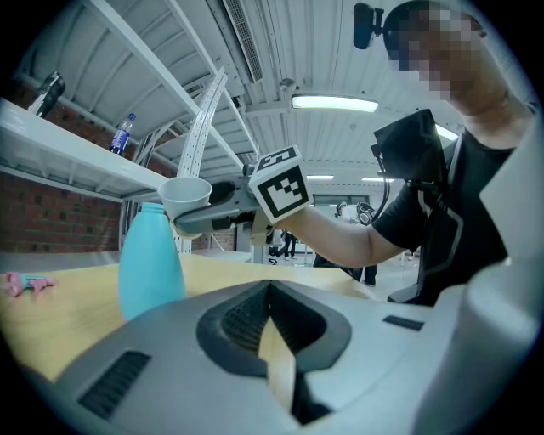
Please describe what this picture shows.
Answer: In a large room with a white metal ceiling, a person in a dark short-sleeved top works a hand-held gripper with a black-and-white marker cube, holding a white cup beside a light blue bottle-shaped container at a yellowish table.
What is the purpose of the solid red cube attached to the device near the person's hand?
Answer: The cube is not solid red; it bears black-and-white patterns.
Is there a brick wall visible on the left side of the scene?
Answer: Yes, there is.
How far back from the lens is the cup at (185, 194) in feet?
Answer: ~0.6 feet
